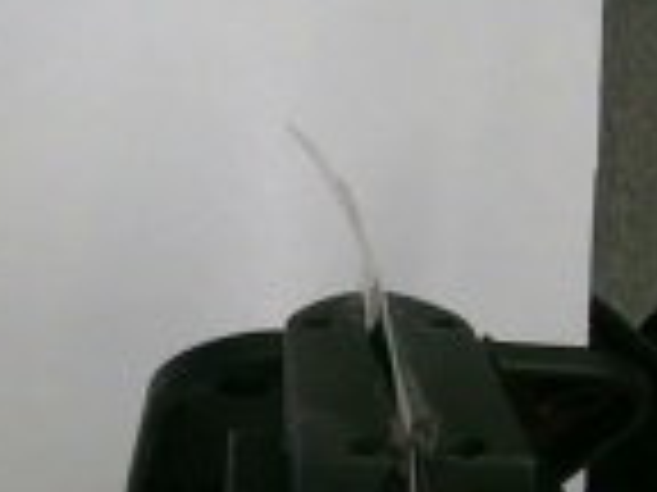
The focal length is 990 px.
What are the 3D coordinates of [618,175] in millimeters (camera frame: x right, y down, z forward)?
(331, -80, 1163)

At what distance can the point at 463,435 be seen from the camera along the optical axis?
87mm

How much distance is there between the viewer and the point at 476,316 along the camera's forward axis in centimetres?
31.4

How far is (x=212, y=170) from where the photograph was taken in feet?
1.004

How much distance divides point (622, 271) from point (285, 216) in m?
0.891

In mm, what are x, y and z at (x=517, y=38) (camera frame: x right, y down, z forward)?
(64, -71, 348)

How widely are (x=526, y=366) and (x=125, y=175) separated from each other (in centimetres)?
19.7

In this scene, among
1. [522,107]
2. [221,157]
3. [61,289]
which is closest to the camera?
[61,289]

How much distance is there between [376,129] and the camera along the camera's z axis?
1.065ft

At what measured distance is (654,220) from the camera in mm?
1159

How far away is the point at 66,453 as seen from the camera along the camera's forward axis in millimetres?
269

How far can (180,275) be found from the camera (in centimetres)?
29.3

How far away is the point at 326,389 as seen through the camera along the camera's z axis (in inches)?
3.84

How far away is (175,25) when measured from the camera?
31.7cm

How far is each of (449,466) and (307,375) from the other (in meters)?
0.024

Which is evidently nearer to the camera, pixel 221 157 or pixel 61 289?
pixel 61 289

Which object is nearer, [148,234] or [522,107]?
[148,234]

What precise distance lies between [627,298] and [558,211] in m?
0.832

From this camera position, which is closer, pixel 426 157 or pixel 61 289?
pixel 61 289

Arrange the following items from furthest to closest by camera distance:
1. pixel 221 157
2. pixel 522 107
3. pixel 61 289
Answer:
pixel 522 107 → pixel 221 157 → pixel 61 289

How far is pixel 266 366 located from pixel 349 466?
41 millimetres

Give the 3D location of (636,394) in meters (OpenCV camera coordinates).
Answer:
(0.042, 0.020, 0.135)

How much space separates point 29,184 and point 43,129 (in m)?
0.018
